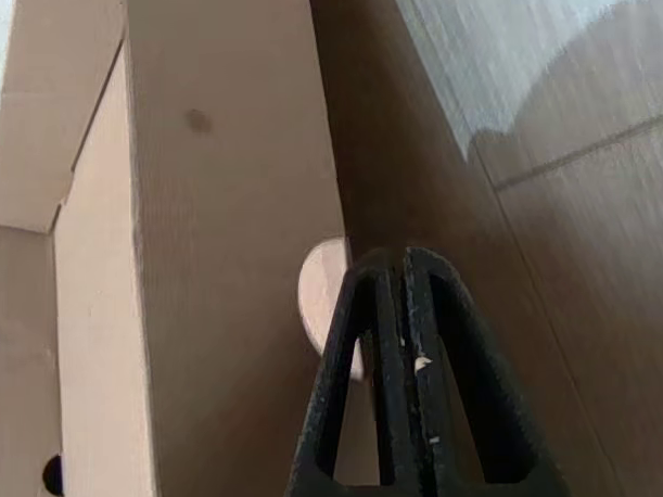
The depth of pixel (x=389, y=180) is 206 mm.
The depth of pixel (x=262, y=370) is 129 mm.
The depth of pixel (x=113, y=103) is 282 mm.
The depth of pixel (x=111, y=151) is 286 mm.
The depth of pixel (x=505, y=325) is 187 mm.
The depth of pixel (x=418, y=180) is 197 mm.
